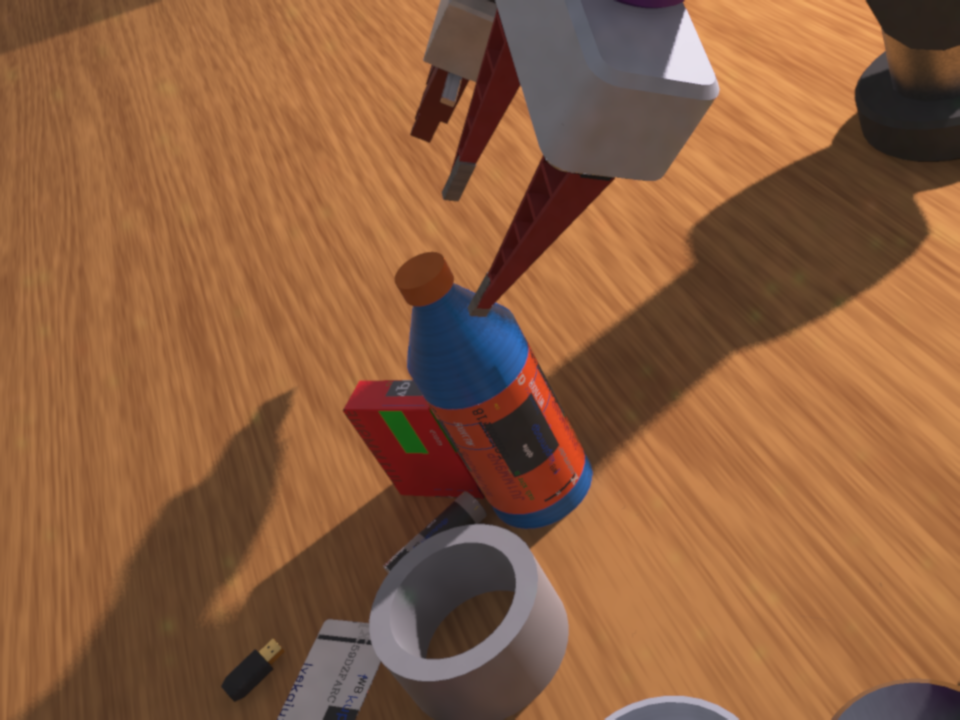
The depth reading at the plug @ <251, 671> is 27.6 inches.
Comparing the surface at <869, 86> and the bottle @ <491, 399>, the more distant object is the surface at <869, 86>.
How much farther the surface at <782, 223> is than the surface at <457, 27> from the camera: 4.3 inches.
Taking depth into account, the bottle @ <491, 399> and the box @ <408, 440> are 4.1 inches apart.
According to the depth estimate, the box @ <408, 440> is 28.3 inches from the camera.
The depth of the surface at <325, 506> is 31.4 inches.
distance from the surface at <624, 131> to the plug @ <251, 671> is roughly 17.7 inches
